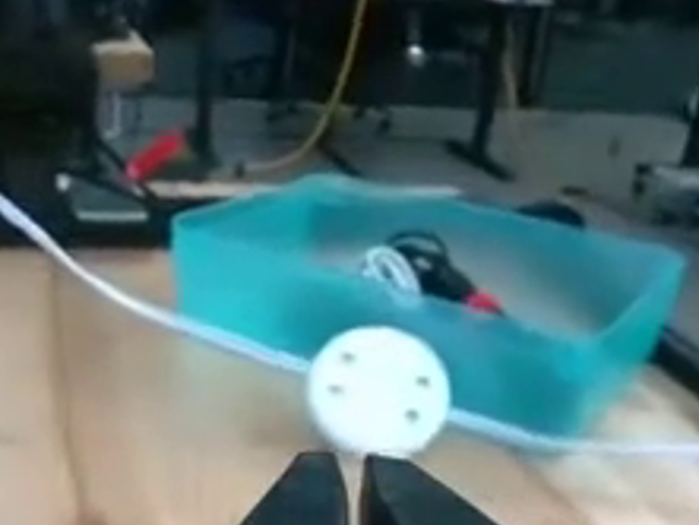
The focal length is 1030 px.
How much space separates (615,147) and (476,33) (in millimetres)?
953

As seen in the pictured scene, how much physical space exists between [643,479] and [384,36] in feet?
14.230

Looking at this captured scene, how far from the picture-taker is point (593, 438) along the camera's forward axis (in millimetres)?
530

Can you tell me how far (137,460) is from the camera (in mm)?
457

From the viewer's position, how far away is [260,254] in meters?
0.566

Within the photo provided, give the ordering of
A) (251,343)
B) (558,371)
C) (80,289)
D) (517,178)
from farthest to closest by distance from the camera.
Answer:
(517,178)
(80,289)
(251,343)
(558,371)

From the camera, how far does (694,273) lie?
3.748 metres

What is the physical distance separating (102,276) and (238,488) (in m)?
0.277

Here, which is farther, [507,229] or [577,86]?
[577,86]

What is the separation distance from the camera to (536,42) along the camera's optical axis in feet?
16.056

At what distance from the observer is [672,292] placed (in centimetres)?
60.2

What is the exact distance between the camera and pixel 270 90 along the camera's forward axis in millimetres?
4659

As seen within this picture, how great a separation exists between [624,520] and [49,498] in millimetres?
251

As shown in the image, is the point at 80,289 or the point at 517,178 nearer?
the point at 80,289

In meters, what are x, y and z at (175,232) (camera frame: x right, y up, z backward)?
(-0.100, 0.017, -0.588)

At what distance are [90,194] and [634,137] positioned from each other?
479.1cm

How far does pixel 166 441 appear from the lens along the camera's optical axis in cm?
48.0

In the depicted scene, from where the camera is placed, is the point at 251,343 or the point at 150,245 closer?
the point at 251,343

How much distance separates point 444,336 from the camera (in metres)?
0.520

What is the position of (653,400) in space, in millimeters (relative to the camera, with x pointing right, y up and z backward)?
(169, -78, -587)

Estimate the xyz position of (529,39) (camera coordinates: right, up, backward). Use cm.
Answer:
(81.3, 101.1, -487.4)

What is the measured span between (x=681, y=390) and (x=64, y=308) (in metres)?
0.367

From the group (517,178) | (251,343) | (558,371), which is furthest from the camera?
(517,178)
